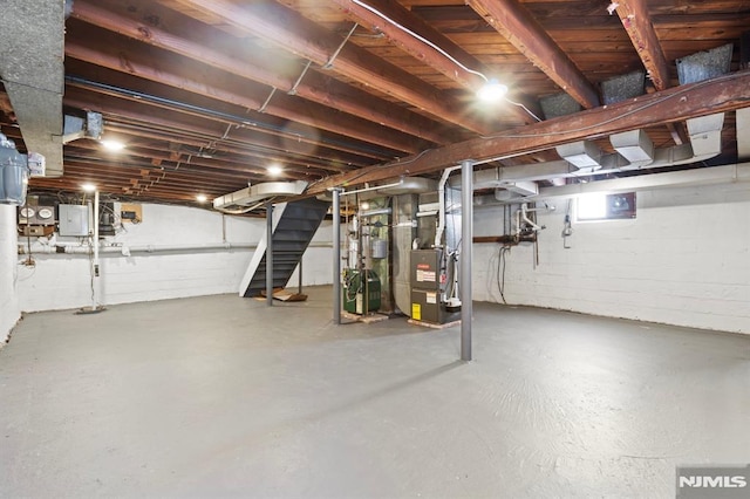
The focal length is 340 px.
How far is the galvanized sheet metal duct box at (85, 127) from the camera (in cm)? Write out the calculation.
Edges: (63, 127), (103, 127)
True size: about 30.4 cm
Apparent size = 103 - 63 = 40 px
Distance from the camera = focal length * true size / apparent size = 340 * 30.4 / 40 = 258.4 cm
